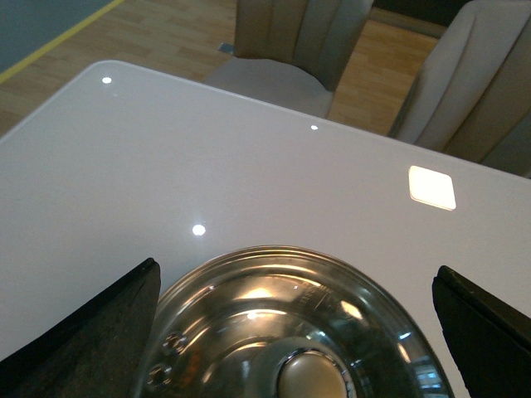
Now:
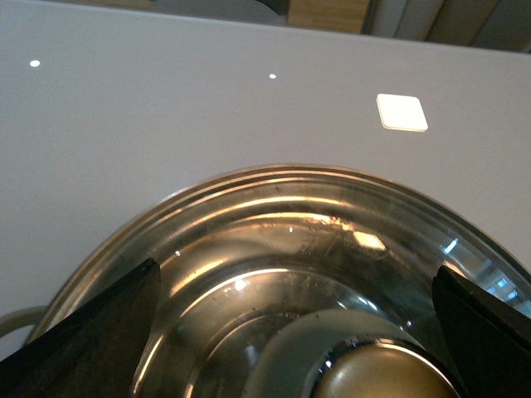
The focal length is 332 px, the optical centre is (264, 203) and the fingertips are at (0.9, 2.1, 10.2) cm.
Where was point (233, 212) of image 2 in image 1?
[259, 269]
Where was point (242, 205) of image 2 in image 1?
[266, 266]
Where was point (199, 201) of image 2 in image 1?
[240, 259]
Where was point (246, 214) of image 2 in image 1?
[267, 271]
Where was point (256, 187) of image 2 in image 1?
[277, 257]
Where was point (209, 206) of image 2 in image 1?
[245, 263]
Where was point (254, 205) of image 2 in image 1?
[273, 267]
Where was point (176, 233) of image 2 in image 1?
[220, 276]
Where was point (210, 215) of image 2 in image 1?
[244, 268]
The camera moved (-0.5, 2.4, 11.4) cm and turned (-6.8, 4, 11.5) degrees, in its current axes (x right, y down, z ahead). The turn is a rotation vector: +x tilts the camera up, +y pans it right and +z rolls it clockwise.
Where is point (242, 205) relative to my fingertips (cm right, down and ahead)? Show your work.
In image 1: (266, 266)
Lens distortion: small, but there's too little parallax to triangulate reliably
Depth ≈ 19.3 cm
Right of the camera = (x - centre x) × depth / focal length = (242 - 264) × 19.3 / 332 = -1.3 cm
Down from the camera = (y - centre y) × depth / focal length = (205 - 203) × 19.3 / 332 = 0.1 cm
From the fingertips = (right, down, depth) - fingertips = (-1.3, 0.1, 19.3) - (0.9, 2.1, 10.2) = (-2.2, -2.0, 9.1) cm
Is that point where the fingertips would close? no
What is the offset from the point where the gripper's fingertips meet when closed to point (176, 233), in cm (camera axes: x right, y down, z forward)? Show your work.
In image 1: (220, 276)
Lens distortion: small, but there's too little parallax to triangulate reliably
Depth ≈ 18.0 cm
Right of the camera = (x - centre x) × depth / focal length = (176 - 264) × 18.0 / 332 = -4.8 cm
Down from the camera = (y - centre y) × depth / focal length = (233 - 203) × 18.0 / 332 = 1.6 cm
From the fingertips = (right, down, depth) - fingertips = (-4.8, 1.6, 18.0) - (0.9, 2.1, 10.2) = (-5.7, -0.5, 7.8) cm
Is that point where the fingertips would close? no
